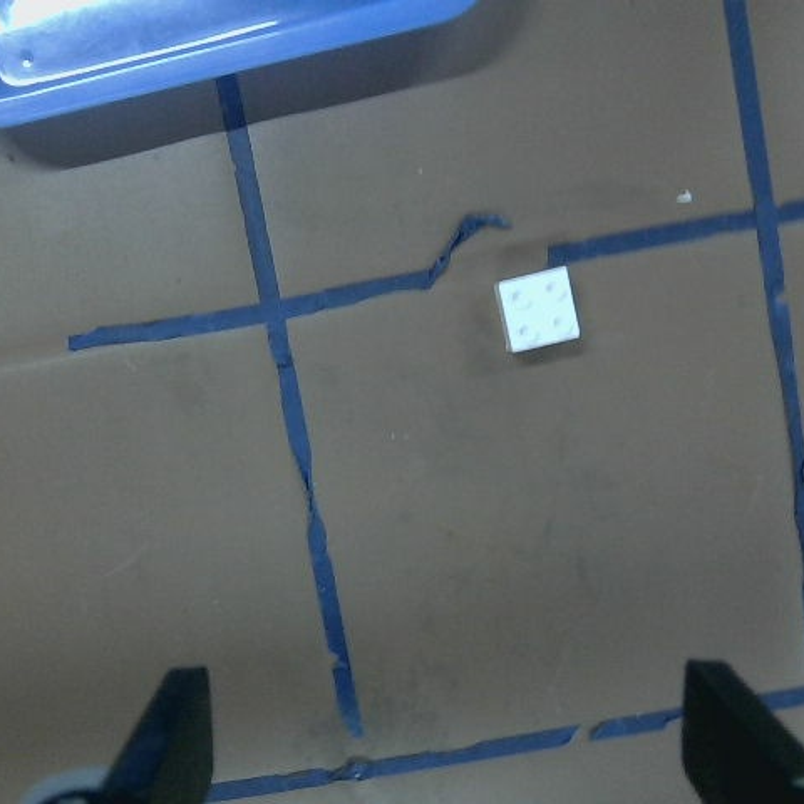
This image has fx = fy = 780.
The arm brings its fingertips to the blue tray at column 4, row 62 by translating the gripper 19.2 centimetres left, 19.4 centimetres up and 22.7 centimetres forward.
